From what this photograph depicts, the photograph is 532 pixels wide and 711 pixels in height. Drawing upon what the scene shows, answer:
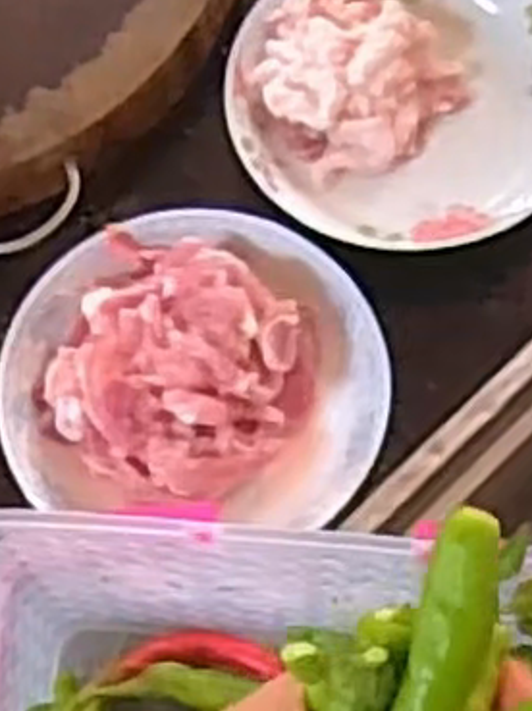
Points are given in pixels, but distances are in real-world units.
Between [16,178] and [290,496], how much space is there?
0.205 metres

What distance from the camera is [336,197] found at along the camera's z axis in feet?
2.255

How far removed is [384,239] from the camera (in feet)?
2.197

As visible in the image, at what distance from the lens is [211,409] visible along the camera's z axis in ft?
1.962

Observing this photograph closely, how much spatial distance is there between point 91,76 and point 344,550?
29.8 centimetres

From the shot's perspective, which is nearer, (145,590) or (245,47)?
(145,590)

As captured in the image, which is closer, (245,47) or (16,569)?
(16,569)

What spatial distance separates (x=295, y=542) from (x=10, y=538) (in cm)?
10.9

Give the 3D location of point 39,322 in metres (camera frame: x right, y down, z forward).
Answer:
(-0.106, -0.015, 0.652)

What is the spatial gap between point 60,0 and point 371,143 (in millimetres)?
175

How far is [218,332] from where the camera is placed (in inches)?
23.85

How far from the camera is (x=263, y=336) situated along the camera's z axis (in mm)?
615

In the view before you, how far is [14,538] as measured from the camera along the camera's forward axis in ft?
1.716

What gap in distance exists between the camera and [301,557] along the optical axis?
517mm

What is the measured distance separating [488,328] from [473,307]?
0.015 meters

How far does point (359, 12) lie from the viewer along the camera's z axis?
0.707m

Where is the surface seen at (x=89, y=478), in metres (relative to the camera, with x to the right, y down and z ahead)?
(-0.083, 0.058, 0.645)

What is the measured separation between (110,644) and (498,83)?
13.42 inches

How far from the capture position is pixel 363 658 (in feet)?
1.189

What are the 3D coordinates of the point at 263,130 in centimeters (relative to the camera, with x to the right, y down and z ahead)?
(-0.1, -11.3, 69.8)
